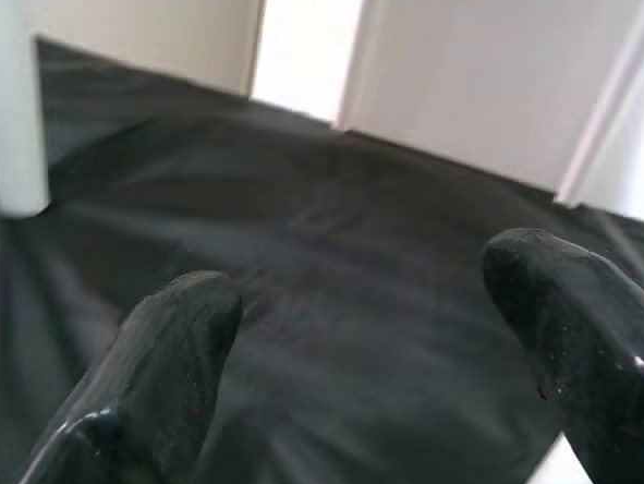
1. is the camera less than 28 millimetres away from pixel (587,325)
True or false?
False.
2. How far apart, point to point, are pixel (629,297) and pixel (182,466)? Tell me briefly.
Looks like 72 millimetres.
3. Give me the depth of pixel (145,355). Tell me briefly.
Roughly 67 millimetres.
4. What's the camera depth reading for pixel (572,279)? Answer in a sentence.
That's 72 millimetres.
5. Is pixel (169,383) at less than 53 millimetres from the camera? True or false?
False.
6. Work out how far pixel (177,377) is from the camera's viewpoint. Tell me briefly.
Around 69 millimetres.
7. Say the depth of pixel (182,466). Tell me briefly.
69 millimetres or so.
